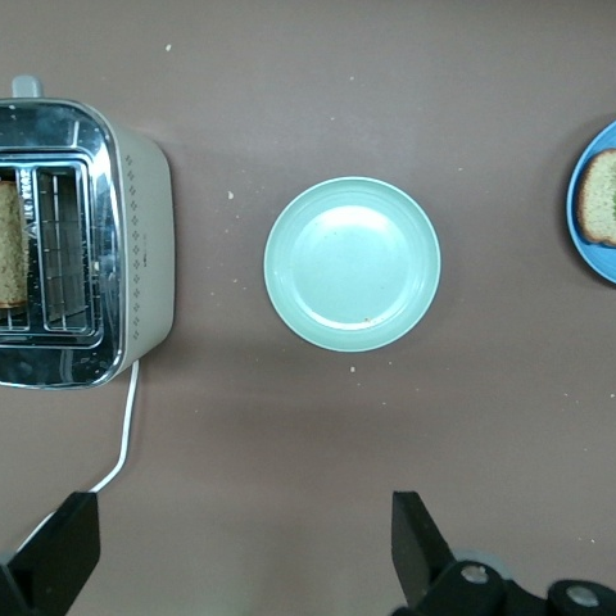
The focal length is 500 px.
### If the toaster swapped spots with whatever lies at the centre of the frame, would the centre item head right or left?
left

### If this photo were flipped horizontally, which side would the toaster be on, right or left?
right

